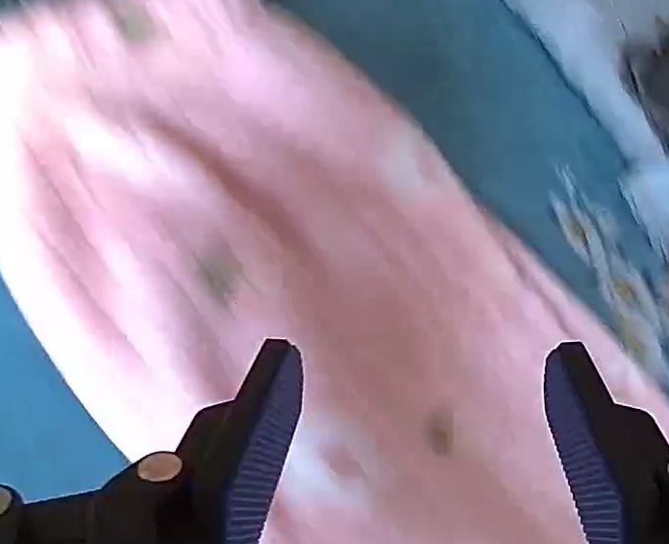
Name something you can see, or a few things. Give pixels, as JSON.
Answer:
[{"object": "fluffy pink garment", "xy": [233, 212]}]

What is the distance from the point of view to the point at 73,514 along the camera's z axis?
0.258ft

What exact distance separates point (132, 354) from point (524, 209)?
295 millimetres

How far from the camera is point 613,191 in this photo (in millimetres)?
488

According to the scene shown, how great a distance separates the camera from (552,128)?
470mm

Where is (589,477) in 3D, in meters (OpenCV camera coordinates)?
(0.040, 0.034, 0.087)

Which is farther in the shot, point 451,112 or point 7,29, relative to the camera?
point 451,112

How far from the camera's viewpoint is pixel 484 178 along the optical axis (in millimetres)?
381

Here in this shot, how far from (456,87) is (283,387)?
1.131ft

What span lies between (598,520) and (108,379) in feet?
0.499

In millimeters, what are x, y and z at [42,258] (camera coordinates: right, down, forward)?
(-98, -2, 185)

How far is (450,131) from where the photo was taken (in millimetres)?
379

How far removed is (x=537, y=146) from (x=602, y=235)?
91 millimetres

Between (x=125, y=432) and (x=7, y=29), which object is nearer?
(x=125, y=432)

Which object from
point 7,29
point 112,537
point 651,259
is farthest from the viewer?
point 651,259

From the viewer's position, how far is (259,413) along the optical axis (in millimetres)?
99

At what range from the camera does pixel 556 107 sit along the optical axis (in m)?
0.492

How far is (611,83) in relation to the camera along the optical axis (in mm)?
495
